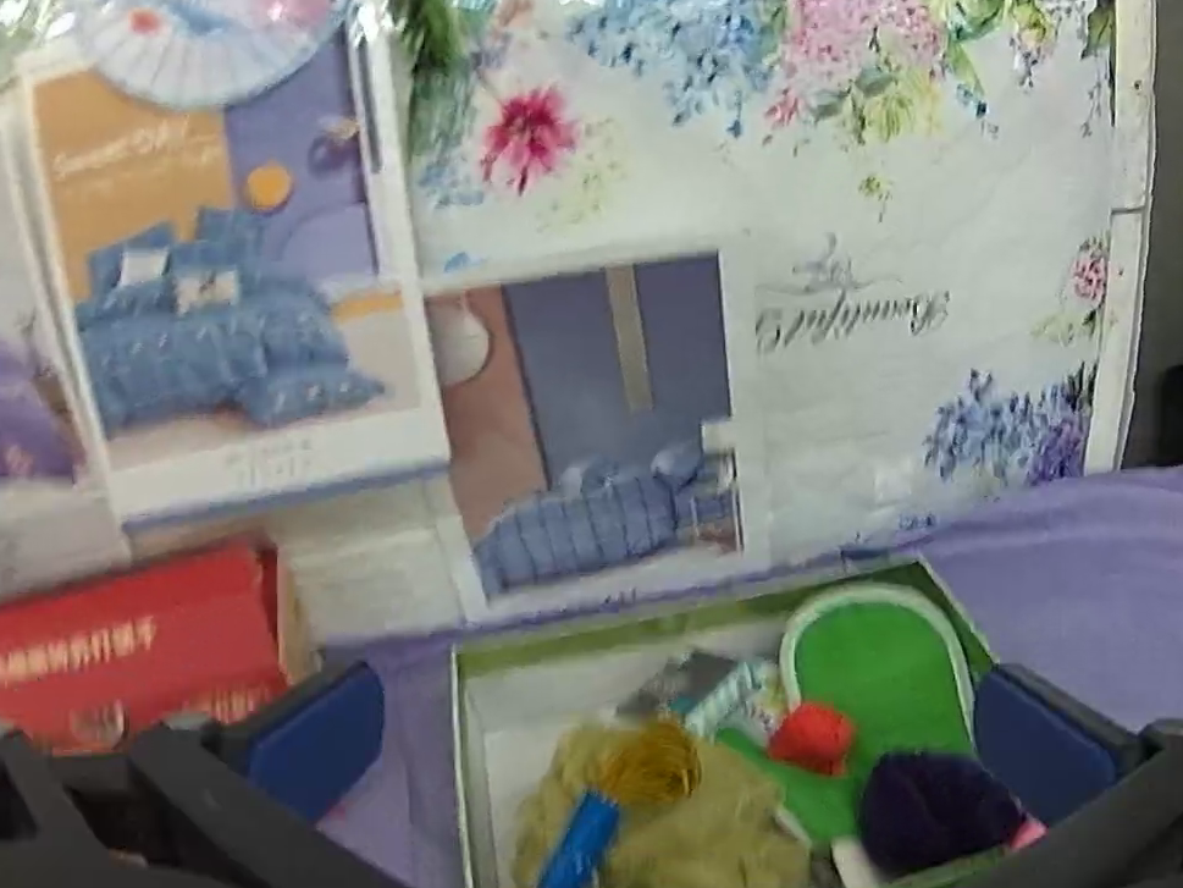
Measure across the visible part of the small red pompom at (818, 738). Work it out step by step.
True size: about 3.9 cm
Opposite edges: (778, 725), (852, 750)
Size in pixels = sqrt((852 - 778)^2 + (750 - 725)^2) = 78 px
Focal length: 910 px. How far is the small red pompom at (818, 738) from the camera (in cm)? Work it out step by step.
Depth = focal length * true size / size in pixels = 910 * 3.9 / 78 = 45.5 cm
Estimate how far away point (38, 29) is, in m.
0.351
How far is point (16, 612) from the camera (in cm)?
37.1
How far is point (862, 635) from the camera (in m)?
0.502
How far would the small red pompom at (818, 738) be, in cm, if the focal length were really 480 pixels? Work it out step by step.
Depth = focal length * true size / size in pixels = 480 * 3.9 / 78 = 24.0 cm
